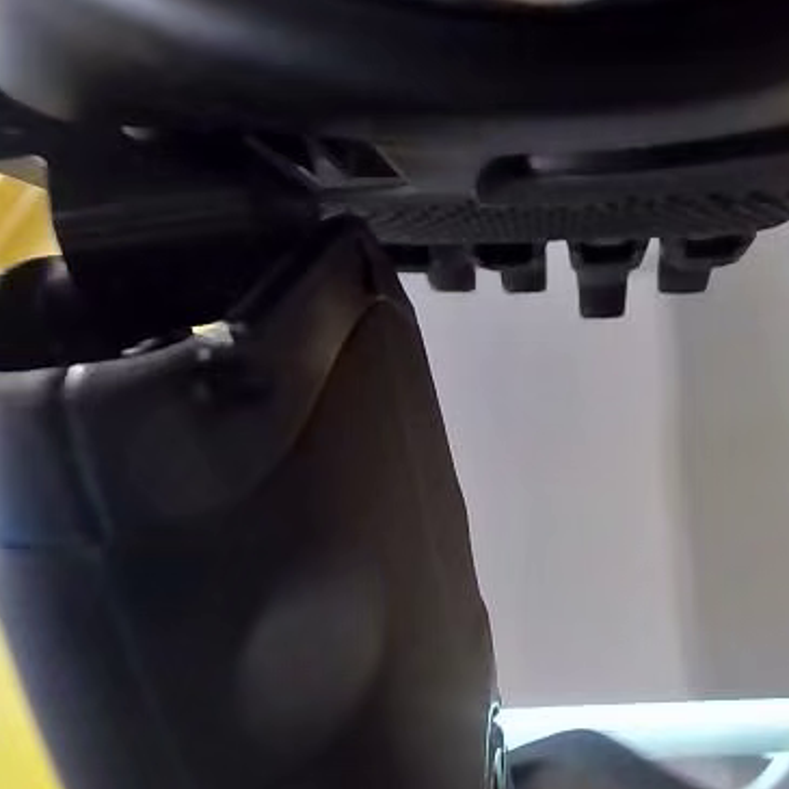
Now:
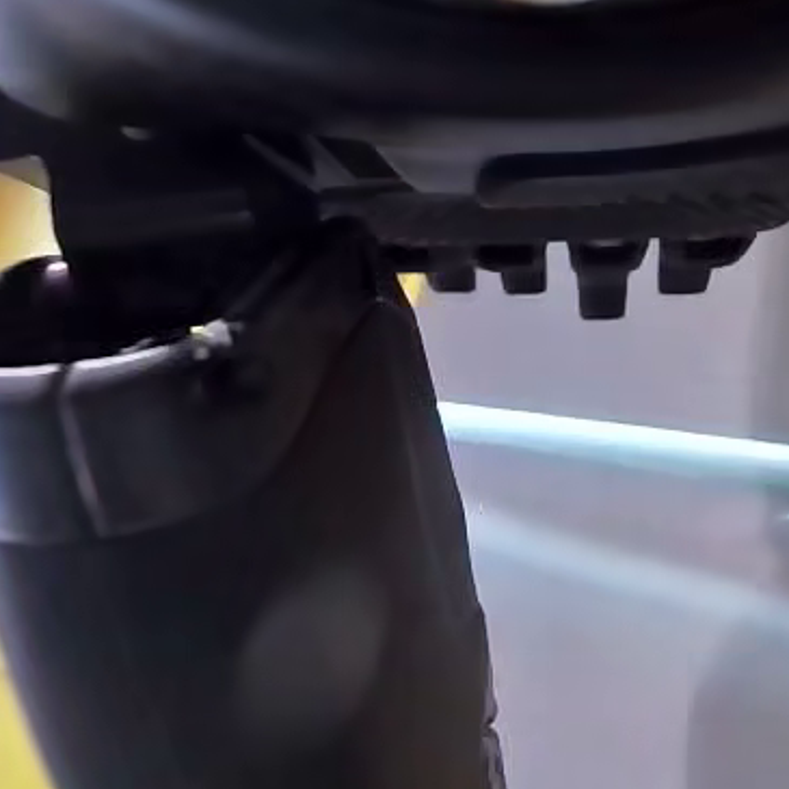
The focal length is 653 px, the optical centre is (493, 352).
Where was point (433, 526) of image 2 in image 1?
on the gripper
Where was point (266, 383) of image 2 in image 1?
on the gripper
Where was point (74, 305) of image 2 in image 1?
on the gripper
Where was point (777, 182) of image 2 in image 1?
on the gripper
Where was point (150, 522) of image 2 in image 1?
on the gripper
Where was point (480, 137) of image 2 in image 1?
on the gripper
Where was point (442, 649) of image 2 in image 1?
on the gripper
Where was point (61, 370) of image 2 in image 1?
on the gripper
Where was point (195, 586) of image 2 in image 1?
on the gripper
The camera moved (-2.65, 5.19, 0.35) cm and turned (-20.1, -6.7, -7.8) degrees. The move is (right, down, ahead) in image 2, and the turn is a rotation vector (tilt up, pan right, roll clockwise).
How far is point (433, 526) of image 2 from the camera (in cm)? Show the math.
Match in image 1: it moves with the camera, so can't triangulate
Depth ≈ 6.9 cm
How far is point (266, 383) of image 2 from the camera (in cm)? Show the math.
Match in image 1: it moves with the camera, so can't triangulate
Depth ≈ 5.0 cm
